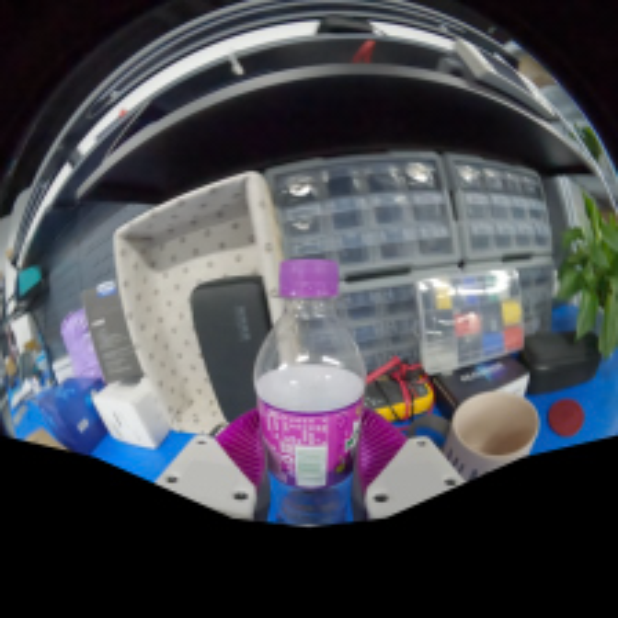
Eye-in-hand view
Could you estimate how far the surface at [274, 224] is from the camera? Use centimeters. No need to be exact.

Approximately 30cm.

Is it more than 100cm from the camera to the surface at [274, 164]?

No.

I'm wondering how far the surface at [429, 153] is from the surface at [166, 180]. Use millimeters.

Approximately 472mm.

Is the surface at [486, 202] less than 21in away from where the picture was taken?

Yes.

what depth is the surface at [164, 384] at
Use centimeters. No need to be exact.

Approximately 34cm.

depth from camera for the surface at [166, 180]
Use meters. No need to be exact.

Approximately 0.36m.

